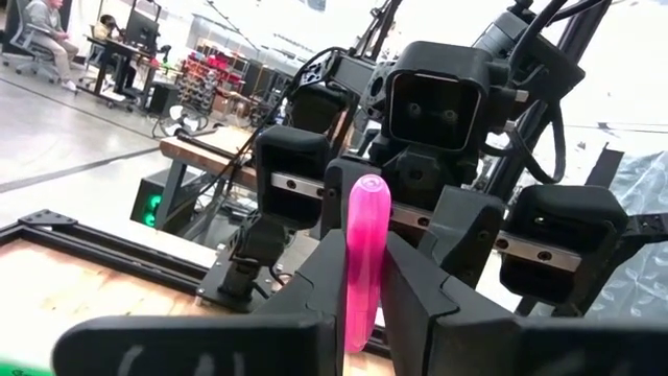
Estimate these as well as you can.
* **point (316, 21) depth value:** 4.50 metres
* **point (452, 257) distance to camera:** 0.15 metres
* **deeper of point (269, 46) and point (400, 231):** point (269, 46)
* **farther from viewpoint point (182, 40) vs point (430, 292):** point (182, 40)
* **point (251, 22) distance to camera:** 4.50 metres
